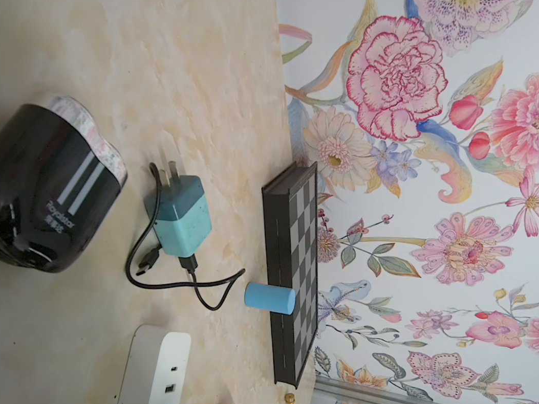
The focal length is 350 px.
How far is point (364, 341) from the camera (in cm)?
84.0
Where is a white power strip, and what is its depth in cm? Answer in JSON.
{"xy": [148, 403], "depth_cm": 22.9}
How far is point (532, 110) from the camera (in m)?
0.45
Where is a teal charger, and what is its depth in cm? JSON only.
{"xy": [182, 224], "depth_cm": 24.1}
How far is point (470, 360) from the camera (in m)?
0.76
